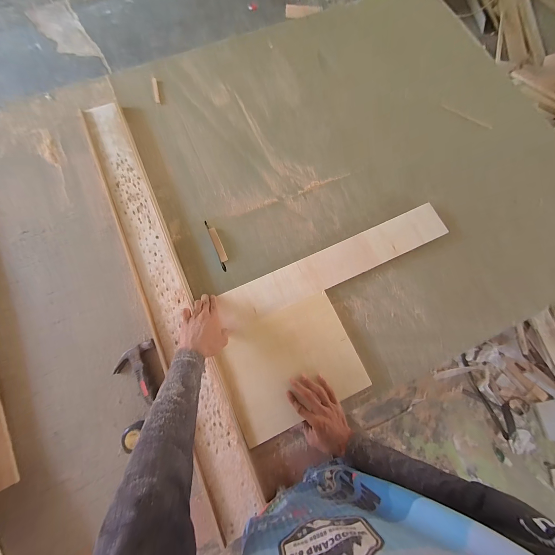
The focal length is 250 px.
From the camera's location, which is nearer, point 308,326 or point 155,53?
point 308,326

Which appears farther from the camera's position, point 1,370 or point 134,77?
point 134,77

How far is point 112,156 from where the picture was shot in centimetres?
69.3

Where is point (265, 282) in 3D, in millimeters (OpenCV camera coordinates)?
(-31, 13, 634)

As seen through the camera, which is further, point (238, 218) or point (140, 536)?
point (238, 218)

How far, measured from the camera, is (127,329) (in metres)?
0.61

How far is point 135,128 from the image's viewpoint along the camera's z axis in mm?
733

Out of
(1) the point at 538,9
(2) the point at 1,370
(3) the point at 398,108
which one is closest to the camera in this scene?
(2) the point at 1,370

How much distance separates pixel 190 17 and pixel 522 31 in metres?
2.12

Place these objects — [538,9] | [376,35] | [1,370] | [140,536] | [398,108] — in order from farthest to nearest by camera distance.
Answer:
[538,9] → [376,35] → [398,108] → [1,370] → [140,536]

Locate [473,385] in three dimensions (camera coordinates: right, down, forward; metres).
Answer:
(1.007, 0.555, 1.272)

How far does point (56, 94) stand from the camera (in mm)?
747

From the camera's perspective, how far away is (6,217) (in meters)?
0.66

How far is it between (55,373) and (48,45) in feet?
7.25

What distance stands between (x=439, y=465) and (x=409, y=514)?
1.28 metres

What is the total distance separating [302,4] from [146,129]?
6.854 ft

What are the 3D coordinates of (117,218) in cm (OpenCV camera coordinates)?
(-42.2, -15.6, 65.5)

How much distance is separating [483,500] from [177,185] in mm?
879

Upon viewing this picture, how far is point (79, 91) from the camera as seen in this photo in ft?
2.49

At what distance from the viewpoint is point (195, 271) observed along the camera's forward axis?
2.145 feet

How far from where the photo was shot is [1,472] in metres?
0.51

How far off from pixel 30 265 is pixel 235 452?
68.9cm

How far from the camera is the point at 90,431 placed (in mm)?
553
